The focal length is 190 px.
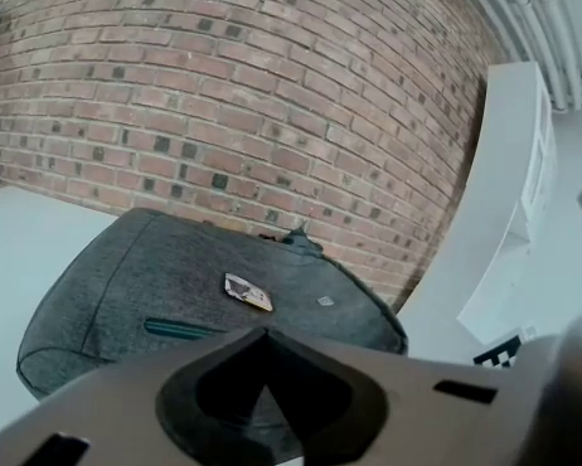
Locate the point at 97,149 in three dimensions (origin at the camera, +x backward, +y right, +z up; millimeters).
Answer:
(-347, -533, 245)

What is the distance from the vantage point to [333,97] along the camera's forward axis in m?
0.49

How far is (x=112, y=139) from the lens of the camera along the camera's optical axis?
0.36 meters

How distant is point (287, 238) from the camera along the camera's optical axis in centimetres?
54.8

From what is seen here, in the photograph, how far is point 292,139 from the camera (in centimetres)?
50.7

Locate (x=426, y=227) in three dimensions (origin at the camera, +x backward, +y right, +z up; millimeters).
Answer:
(-800, 622, 27)

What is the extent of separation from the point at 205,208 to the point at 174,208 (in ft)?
0.31

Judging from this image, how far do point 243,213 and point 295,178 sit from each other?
0.18m

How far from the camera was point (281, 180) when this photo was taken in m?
0.54

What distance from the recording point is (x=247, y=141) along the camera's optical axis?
47.6 cm

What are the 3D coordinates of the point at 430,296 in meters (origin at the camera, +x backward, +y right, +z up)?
(-0.770, 0.644, -0.284)

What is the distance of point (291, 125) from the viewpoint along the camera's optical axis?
491 millimetres

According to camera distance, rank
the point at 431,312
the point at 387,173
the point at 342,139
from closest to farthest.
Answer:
the point at 342,139
the point at 387,173
the point at 431,312

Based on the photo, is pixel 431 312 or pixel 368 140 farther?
pixel 431 312

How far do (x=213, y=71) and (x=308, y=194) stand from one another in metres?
0.44

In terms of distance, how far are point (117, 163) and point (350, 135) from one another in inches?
27.20

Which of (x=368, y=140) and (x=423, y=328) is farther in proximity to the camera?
(x=423, y=328)

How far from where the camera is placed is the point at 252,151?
1.607ft

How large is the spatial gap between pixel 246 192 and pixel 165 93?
0.35 meters

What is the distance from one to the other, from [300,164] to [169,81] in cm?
42.9

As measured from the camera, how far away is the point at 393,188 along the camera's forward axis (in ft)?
2.19

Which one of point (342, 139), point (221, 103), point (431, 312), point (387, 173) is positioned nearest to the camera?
point (221, 103)

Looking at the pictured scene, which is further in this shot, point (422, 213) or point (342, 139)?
point (422, 213)
